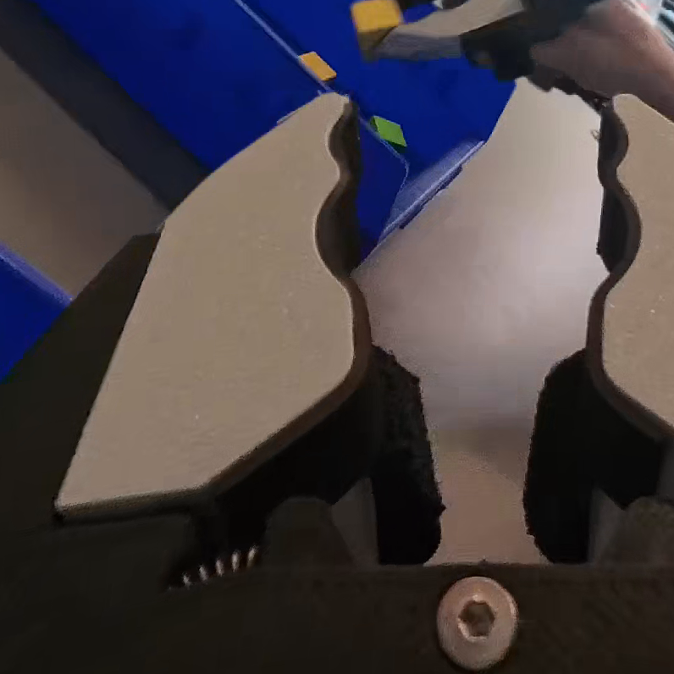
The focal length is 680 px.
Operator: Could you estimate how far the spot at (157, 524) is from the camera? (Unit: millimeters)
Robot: 71
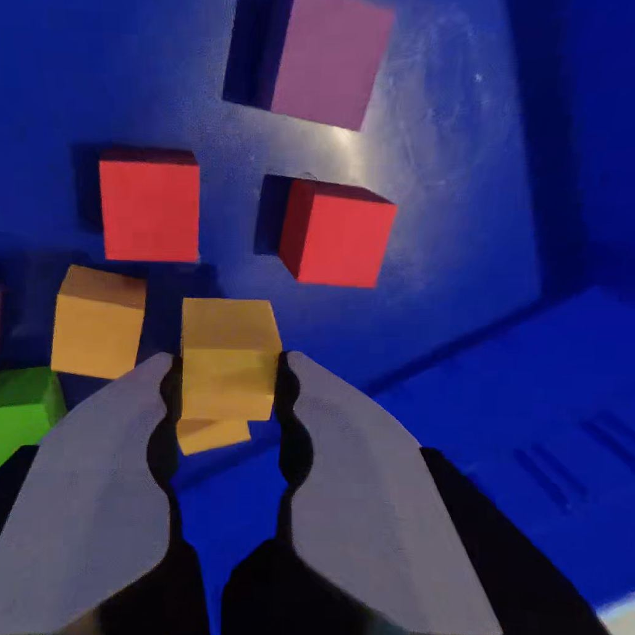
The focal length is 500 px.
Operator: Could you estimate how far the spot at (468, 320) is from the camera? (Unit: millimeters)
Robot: 212
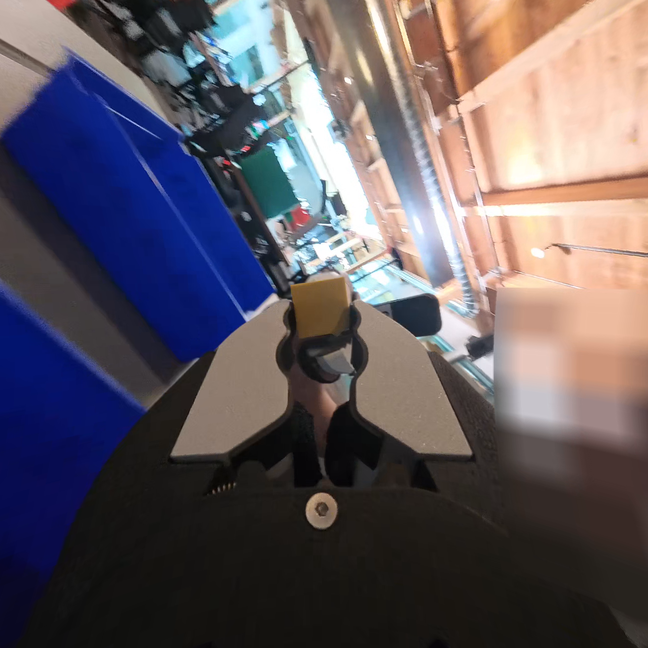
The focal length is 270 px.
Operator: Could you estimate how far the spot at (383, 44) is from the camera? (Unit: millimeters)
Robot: 3153
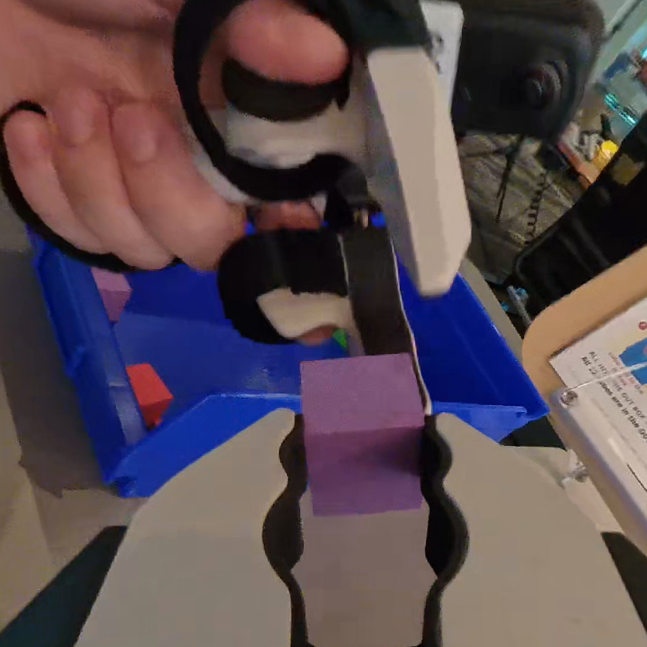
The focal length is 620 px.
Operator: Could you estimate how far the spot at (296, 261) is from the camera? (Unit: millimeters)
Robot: 205
